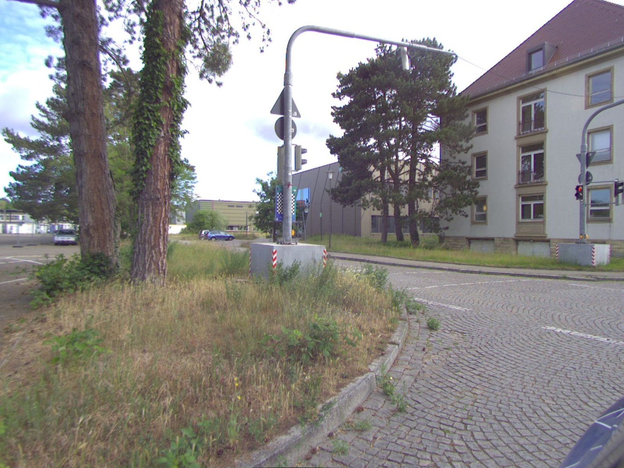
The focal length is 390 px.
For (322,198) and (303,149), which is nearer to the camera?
(303,149)

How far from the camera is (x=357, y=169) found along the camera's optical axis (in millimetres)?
33889

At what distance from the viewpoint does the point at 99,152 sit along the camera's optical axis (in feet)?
24.5

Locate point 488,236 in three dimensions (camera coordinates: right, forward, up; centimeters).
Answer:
(1399, 3137, -20)

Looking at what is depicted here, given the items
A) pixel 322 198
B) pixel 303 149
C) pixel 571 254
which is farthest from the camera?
pixel 322 198

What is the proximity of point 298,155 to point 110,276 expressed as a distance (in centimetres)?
501

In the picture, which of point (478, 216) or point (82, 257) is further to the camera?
point (478, 216)

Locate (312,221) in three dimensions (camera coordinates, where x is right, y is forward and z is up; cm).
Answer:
(2, 5611, 169)

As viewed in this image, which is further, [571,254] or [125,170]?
[571,254]

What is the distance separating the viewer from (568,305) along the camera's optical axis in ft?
26.1

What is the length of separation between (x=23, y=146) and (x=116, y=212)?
37.4m

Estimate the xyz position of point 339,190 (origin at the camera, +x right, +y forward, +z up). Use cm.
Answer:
(236, 3289, 355)

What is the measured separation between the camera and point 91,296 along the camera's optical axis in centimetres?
632

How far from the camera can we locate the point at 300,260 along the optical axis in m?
8.93

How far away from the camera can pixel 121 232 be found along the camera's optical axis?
8285mm

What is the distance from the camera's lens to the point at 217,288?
7.19m

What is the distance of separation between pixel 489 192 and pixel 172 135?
29048 millimetres

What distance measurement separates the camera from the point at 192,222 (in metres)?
65.0

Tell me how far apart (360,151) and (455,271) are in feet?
55.0

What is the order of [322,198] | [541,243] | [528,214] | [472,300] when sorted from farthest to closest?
[322,198]
[528,214]
[541,243]
[472,300]

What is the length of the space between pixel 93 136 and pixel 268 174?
31311 mm

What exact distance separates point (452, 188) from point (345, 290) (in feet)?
97.3

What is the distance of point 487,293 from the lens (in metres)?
9.62
